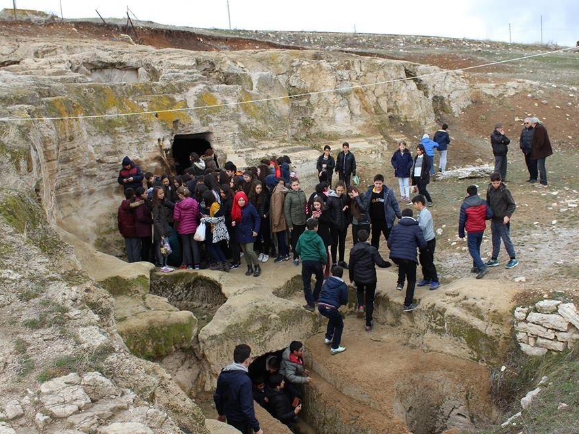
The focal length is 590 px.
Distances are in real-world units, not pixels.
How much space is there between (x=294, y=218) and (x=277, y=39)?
22.2 metres

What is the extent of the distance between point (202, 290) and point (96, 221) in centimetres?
293

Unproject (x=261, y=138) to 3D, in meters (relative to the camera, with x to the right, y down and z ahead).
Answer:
(-0.70, -2.00, 15.21)

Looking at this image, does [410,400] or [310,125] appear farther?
[310,125]

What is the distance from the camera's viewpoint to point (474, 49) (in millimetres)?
31396

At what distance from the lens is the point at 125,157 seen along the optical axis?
1185cm

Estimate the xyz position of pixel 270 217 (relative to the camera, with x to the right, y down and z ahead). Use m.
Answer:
(-0.34, 0.01, 10.91)

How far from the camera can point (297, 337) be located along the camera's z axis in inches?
377

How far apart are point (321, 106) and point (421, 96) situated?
4247 mm

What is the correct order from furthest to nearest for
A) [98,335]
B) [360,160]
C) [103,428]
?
[360,160] → [98,335] → [103,428]

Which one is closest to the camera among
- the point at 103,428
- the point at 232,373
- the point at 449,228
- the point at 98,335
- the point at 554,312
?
the point at 103,428

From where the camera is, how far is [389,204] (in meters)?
10.2

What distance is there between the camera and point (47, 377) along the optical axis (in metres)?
4.69

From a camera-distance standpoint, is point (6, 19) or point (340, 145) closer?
point (340, 145)

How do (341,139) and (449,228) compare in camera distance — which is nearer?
(449,228)

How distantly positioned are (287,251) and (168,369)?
3562mm

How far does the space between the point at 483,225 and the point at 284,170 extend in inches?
185

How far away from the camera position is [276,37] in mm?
31208

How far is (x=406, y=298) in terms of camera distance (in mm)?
9074

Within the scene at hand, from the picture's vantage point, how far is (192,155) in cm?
1257

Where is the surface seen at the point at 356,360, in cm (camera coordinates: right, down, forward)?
(99, 212, 875)

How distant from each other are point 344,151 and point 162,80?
15.8ft

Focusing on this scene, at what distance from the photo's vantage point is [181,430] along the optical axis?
16.4 ft
